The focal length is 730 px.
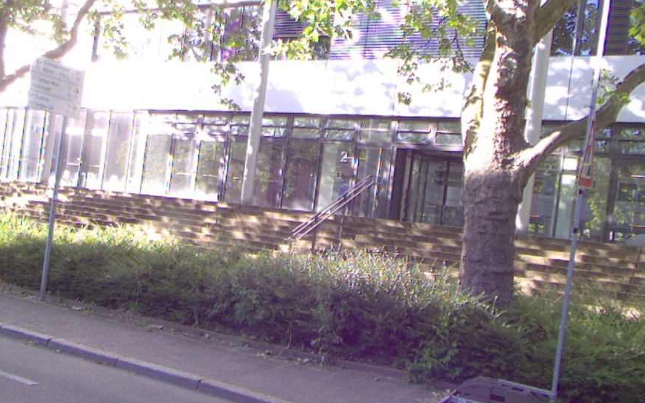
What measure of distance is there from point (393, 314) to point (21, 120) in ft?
91.7

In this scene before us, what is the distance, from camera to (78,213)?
818 inches

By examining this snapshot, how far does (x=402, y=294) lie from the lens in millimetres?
8893

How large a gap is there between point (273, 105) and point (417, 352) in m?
17.2

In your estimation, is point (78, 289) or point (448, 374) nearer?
point (448, 374)

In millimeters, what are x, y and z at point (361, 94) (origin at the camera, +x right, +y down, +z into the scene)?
(1174, -3225, 23402)

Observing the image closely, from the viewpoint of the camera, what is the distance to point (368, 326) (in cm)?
874

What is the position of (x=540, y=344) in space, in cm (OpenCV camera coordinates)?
(244, 156, 843)

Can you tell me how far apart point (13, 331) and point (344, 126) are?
17.4 metres

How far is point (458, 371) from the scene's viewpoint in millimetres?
8174

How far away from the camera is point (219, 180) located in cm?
2576

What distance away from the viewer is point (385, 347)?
8.77m

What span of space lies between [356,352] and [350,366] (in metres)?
0.19

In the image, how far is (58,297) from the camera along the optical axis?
36.5 ft

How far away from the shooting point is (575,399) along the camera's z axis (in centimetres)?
778

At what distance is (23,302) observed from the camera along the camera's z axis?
1071 centimetres

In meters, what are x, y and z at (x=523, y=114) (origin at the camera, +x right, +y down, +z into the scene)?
(2.35, -0.98, 8.94)

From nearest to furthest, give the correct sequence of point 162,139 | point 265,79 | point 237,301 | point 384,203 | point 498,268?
point 498,268 < point 237,301 < point 265,79 < point 384,203 < point 162,139

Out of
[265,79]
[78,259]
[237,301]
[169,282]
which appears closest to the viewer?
[237,301]

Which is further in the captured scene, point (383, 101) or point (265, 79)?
point (383, 101)

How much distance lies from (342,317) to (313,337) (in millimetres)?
536

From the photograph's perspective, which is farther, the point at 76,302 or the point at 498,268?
the point at 76,302

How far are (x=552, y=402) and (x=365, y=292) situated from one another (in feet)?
7.80
